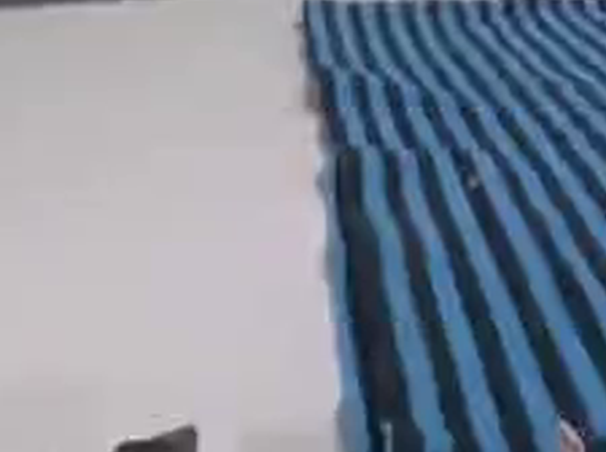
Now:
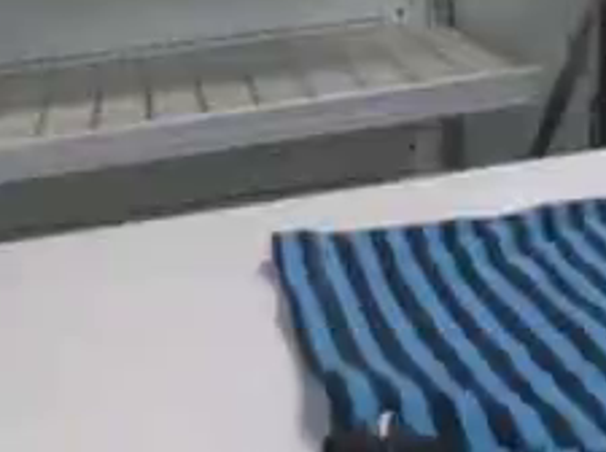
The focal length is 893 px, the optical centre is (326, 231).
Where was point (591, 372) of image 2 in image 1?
[498, 83]
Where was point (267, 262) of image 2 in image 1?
[299, 21]
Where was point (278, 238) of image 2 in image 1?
[307, 3]
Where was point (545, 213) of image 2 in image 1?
[507, 0]
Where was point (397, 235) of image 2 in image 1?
[395, 7]
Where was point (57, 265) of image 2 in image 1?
[147, 15]
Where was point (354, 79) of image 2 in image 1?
out of view
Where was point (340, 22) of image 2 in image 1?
out of view
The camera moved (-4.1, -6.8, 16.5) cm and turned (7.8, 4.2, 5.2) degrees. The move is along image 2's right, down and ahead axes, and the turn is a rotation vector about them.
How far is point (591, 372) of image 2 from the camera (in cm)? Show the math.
Match in image 1: (498, 83)
Lens distortion: small
Without the rotation = (498, 83) rotated by (-7.8, -4.2, -5.2) degrees = (421, 195)
Disparity in y = 195 − 372 = -177 px
Pixels from centre = 195 − 231 = -36 px
Depth = (focal length × move down − pixels from centre × move ahead) / disparity = (893 × (-6.8) − (-36) × 16.5) / (-177) = (-6072.4 − (-594)) / (-177) = -5478.4 / (-177) = 31.0 cm
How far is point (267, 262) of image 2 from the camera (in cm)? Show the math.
Match in image 1: (299, 21)
Lens distortion: small
Without the rotation = (299, 21) rotated by (-7.8, -4.2, -5.2) degrees = (221, 151)
Disparity in y = 151 − 262 = -111 px
Pixels from centre = 151 − 231 = -80 px
Depth = (focal length × move down − pixels from centre × move ahead) / disparity = (893 × (-6.8) − (-80) × 16.5) / (-111) = (-6072.4 − (-1320)) / (-111) = -4752.4 / (-111) = 42.8 cm
